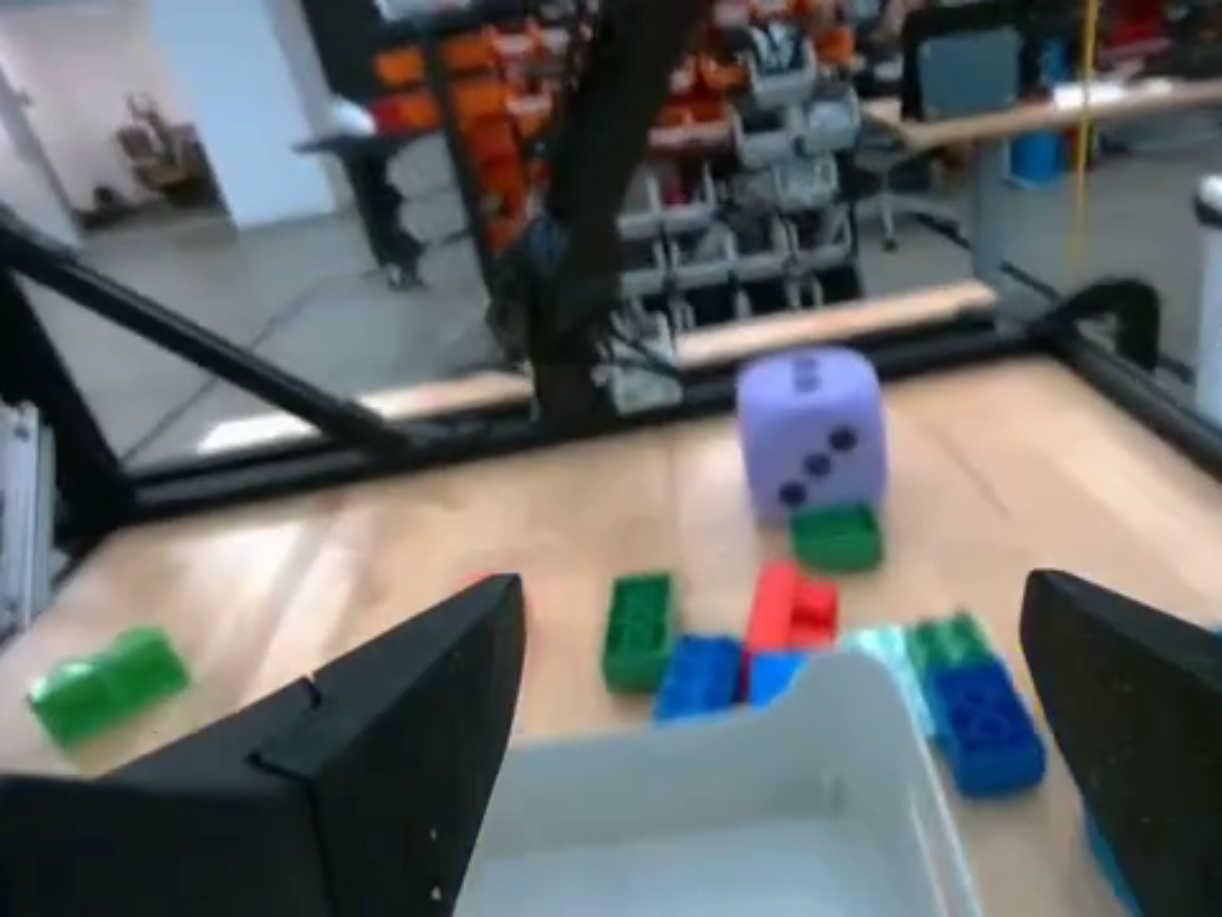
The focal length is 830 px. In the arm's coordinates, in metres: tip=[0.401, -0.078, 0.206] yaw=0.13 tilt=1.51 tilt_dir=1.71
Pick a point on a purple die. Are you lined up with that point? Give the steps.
Purple die: at (808, 390)
Going straight down, the gripper lands: below the picture
Gap right in the picture ≈ 0.039 m
Gap up in the picture ≈ 0.338 m
Picture right, in the arm's axes = (cos(yaw), sin(yaw)) = (cos(0.13), sin(0.13)) = (0.992, 0.130)
Picture up, in the arm's axes = (-sin(yaw), cos(yaw)) = (-0.130, 0.992)
Move = gap right * picture right + gap up * picture up = 0.039 * (0.992, 0.130) + 0.338 * (-0.130, 0.992) = (-0.005, 0.340) m
Target = tip + move = (0.401, -0.078) + (-0.005, 0.340) = (0.396, 0.262) m
Length of the move = sqrt((-0.005)^2 + 0.340^2) = 0.340 m
Lined up (within 0.02 m)? 0.340 >= 0.02, so no
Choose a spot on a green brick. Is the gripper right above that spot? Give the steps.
Green brick: at (640, 635)
Going straight down, the gripper lands: below the picture
Gap right in the picture ≈ -0.061 m
Gap up in the picture ≈ 0.229 m
Picture right, in the arm's axes = (cos(yaw), sin(yaw)) = (cos(0.13), sin(0.13)) = (0.992, 0.130)
Picture up, in the arm's axes = (-sin(yaw), cos(yaw)) = (-0.130, 0.992)
Move = gap right * picture right + gap up * picture up = -0.061 * (0.992, 0.130) + 0.229 * (-0.130, 0.992) = (-0.090, 0.219) m
Target = tip + move = (0.401, -0.078) + (-0.090, 0.219) = (0.311, 0.141) m
Length of the move = sqrt((-0.090)^2 + 0.219^2) = 0.237 m
Lined up (within 0.02 m)? 0.237 >= 0.02, so no
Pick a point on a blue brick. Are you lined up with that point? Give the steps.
Blue brick: at (706, 658)
Going straight down, the gripper lands: below the picture
Gap right in the picture ≈ -0.029 m
Gap up in the picture ≈ 0.202 m
Picture right, in the arm's axes = (cos(yaw), sin(yaw)) = (cos(0.13), sin(0.13)) = (0.992, 0.130)
Picture up, in the arm's axes = (-sin(yaw), cos(yaw)) = (-0.130, 0.992)
Move = gap right * picture right + gap up * picture up = -0.029 * (0.992, 0.130) + 0.202 * (-0.130, 0.992) = (-0.055, 0.197) m
Target = tip + move = (0.401, -0.078) + (-0.055, 0.197) = (0.346, 0.119) m
Length of the move = sqrt((-0.055)^2 + 0.197^2) = 0.205 m
Lined up (within 0.02 m)? 0.205 >= 0.02, so no
